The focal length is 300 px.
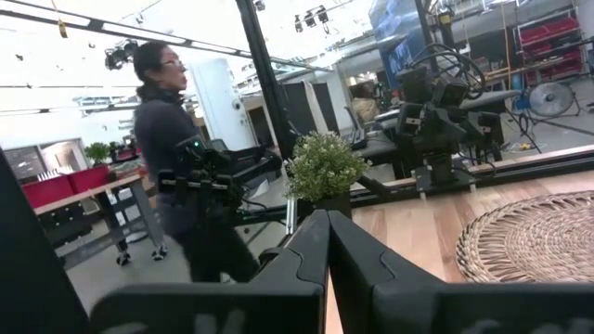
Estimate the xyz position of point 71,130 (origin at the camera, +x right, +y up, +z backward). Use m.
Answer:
(-2.848, 0.504, -3.795)

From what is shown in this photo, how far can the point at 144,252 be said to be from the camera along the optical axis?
3.405m

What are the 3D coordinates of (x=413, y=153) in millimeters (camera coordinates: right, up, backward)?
(400, 56, -1027)

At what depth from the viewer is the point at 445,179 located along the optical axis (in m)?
0.686

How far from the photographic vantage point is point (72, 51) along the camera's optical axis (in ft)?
12.415

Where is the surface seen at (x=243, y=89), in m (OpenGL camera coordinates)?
(-0.701, 1.076, -4.032)

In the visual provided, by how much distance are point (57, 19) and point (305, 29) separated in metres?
3.244

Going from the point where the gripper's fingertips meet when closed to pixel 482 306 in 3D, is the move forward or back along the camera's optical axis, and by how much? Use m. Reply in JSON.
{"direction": "back", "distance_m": 0.073}

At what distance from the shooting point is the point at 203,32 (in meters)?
3.452

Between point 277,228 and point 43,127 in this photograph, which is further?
point 43,127

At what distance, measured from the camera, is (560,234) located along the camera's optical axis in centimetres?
41.7

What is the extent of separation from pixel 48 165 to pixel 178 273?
243.7 cm

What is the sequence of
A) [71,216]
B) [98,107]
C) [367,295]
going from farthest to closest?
[98,107] > [71,216] > [367,295]

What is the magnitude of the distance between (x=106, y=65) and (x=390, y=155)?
14.245 feet

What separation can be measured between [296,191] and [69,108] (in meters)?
4.356

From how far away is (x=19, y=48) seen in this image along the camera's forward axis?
3444 mm

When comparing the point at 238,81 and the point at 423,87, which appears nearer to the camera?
the point at 423,87

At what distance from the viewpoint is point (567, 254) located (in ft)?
1.231

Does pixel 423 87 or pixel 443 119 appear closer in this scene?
pixel 443 119

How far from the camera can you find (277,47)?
4743mm

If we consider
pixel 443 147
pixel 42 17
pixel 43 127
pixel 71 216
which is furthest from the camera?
pixel 43 127

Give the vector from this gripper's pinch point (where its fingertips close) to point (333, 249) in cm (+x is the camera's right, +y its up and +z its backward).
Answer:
(0.0, -0.5, 2.1)

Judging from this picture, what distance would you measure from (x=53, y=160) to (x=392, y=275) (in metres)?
4.690

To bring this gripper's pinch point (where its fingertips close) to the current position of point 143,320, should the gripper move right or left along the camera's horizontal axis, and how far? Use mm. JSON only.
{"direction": "left", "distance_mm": 30}

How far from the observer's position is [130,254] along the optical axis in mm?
3477

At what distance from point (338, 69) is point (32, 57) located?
12.994 feet

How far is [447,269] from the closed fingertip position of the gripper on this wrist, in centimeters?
39.2
